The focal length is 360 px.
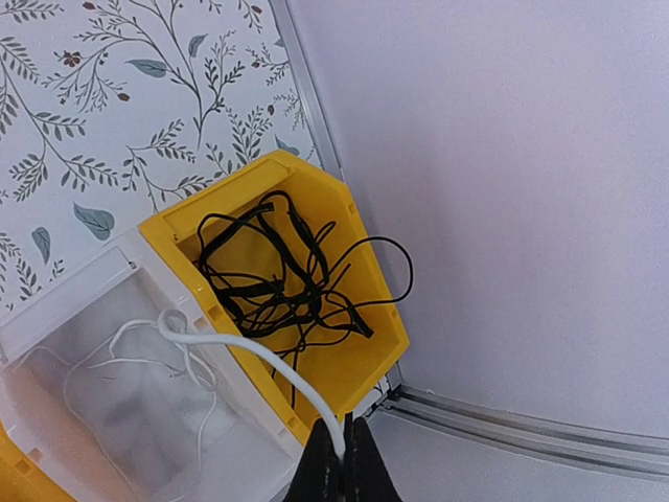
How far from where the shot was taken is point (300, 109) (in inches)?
12.04

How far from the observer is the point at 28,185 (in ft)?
0.534

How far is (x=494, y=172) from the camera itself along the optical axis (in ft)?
0.821

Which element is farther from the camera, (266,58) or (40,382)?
(266,58)

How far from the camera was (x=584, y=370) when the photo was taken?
247 millimetres

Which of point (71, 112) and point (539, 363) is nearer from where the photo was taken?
point (71, 112)

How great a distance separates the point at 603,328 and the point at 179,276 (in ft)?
0.994

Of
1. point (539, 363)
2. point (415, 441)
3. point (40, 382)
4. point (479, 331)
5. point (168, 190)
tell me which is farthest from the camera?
point (415, 441)

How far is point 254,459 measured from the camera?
204mm

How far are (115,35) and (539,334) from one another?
1.367 feet

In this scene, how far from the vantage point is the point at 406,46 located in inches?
10.07

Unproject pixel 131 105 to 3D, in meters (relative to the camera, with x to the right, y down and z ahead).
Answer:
(-0.143, -0.100, 0.207)

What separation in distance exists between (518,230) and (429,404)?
0.795 ft

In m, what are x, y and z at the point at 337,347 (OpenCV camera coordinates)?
(0.001, 0.083, 0.293)

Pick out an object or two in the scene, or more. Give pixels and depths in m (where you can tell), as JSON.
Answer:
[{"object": "thin white cord", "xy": [238, 340]}, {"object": "translucent white plastic bin", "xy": [63, 314], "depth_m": 0.145}]

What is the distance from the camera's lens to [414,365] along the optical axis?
40.2 cm

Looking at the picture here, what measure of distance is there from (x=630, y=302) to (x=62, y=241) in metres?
0.397

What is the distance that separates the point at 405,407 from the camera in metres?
0.407
